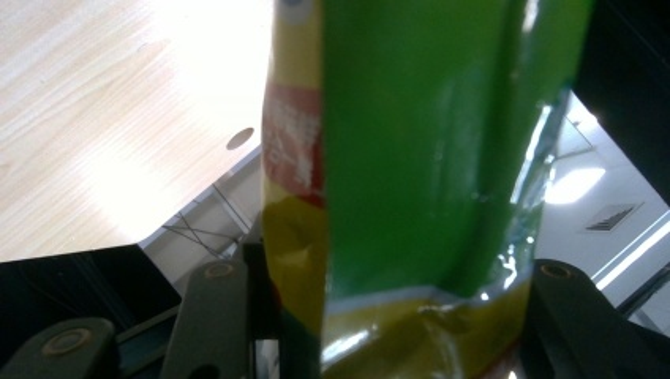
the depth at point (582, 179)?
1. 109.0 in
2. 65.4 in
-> 1.
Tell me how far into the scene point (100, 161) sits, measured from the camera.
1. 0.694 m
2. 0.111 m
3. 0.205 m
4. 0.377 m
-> 4.
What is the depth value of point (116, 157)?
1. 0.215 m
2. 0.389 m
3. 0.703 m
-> 2.
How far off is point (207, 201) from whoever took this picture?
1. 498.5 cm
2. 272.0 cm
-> 2.
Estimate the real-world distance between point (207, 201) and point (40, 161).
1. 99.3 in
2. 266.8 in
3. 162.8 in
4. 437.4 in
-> 1.
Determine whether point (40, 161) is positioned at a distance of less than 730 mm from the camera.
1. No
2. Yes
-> 2.
